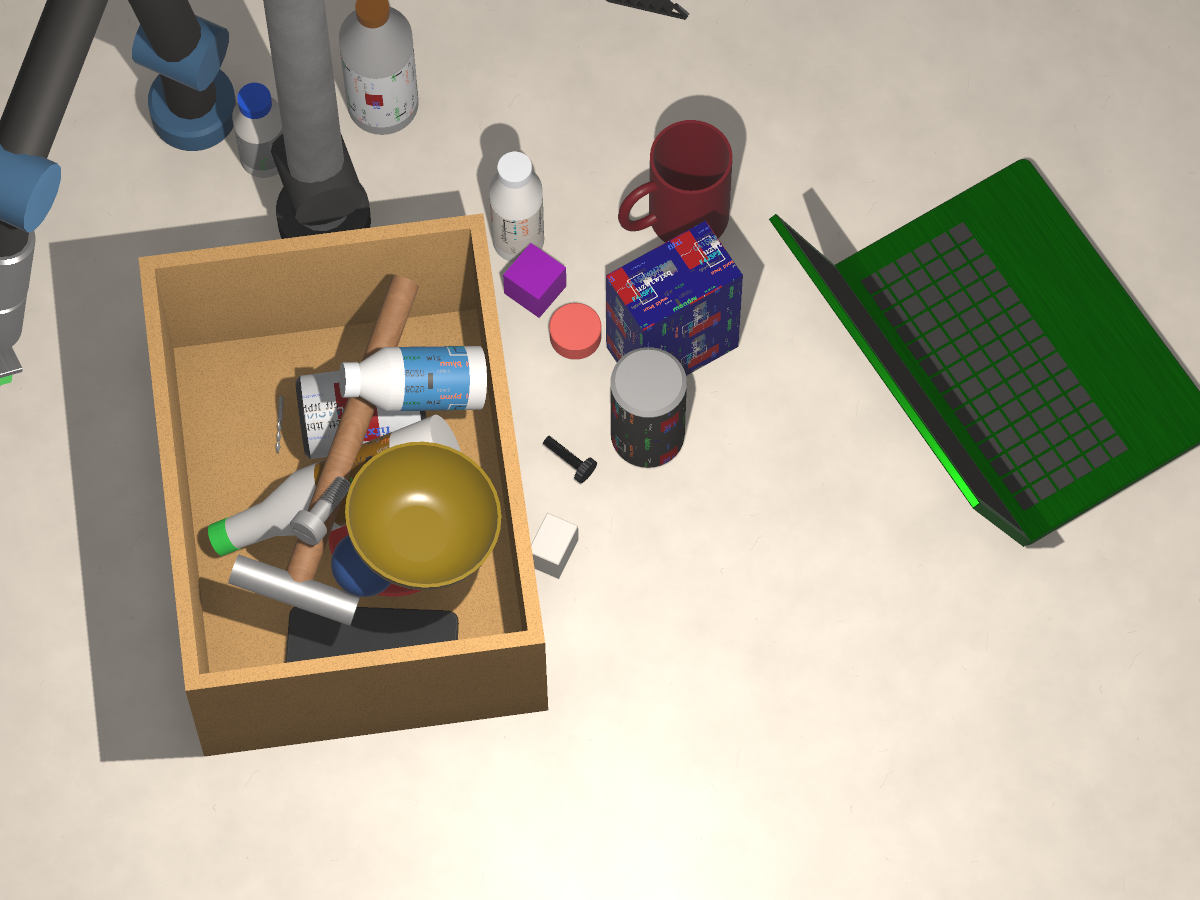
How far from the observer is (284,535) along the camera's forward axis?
3669mm

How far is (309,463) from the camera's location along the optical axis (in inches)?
147.16

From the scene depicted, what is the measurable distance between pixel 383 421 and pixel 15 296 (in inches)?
14.60

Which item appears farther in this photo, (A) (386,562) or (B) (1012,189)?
(B) (1012,189)

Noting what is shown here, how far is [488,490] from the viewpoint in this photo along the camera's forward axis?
3564mm

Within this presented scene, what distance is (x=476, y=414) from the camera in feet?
12.321

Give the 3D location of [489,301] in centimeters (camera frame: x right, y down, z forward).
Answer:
(-9.5, -12.7, 361.4)

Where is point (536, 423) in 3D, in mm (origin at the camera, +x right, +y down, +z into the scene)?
(-57, -24, 3755)

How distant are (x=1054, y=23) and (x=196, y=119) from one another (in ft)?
2.620

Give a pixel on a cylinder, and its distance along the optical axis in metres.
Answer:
(575,331), 3.765 metres

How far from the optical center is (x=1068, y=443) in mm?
3731

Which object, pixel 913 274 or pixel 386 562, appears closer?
pixel 386 562

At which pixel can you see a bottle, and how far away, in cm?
[256,129], 377.0 cm

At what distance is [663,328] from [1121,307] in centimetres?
43.7

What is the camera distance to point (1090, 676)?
3.660 m

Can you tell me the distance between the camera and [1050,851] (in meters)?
3.599

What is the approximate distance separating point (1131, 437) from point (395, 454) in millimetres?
666

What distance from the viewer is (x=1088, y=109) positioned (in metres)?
3.875
